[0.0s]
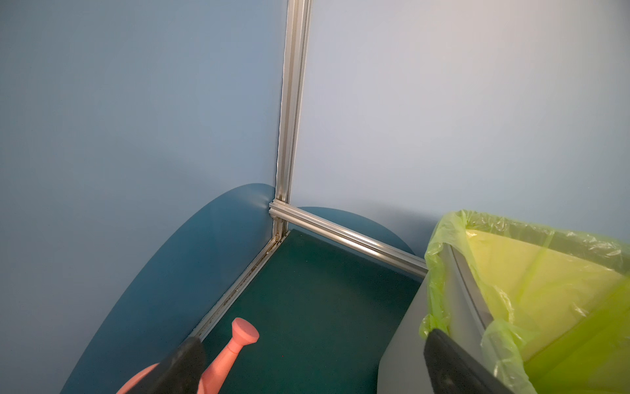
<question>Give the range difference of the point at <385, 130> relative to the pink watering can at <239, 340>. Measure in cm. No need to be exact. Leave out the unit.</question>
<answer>14</answer>
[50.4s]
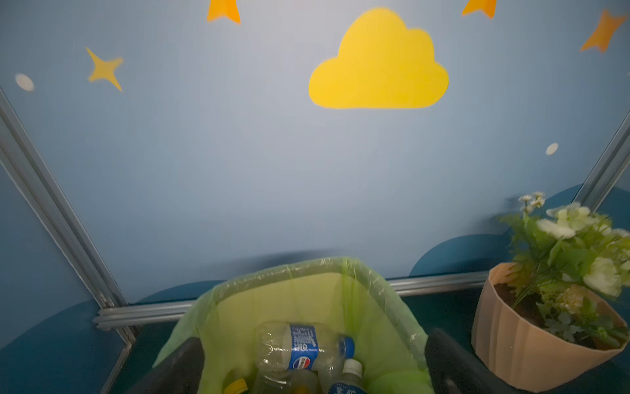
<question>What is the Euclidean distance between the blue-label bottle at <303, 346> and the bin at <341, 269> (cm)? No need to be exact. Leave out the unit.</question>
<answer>12</answer>
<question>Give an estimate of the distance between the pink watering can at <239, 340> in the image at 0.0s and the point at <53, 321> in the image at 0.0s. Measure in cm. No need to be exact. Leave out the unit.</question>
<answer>19</answer>
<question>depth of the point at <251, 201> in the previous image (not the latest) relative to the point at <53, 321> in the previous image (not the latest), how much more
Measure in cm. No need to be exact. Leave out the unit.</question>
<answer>27</answer>
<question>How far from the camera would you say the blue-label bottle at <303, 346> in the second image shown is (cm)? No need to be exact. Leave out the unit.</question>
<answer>32</answer>
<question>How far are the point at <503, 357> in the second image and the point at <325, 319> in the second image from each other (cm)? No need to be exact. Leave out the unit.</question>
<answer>37</answer>
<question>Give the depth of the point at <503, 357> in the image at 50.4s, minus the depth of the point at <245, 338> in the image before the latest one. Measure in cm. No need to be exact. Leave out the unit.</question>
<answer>14</answer>
